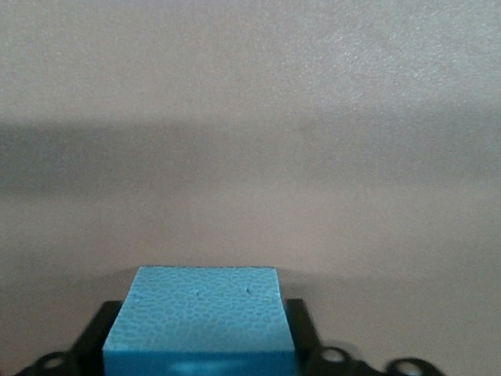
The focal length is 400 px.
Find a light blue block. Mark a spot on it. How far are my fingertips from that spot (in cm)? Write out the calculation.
Where the fingertips would meet: at (205, 313), depth ~ 16.4 cm
Light blue block: at (200, 342), depth ~ 12.1 cm
Ahead = object depth - fingertip depth = 12.1 - 16.4 = -4.3 cm
Right of the fingertips ~ 0.1 cm
Down from the fingertips ~ -0.7 cm
Distance = sqrt(ahead**2 + right**2 + down**2) = sqrt((-4.3)**2 + 0.1**2 + (-0.7)**2) = 4.4 cm
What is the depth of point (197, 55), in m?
0.16
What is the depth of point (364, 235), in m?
0.17
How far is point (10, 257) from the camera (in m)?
0.17
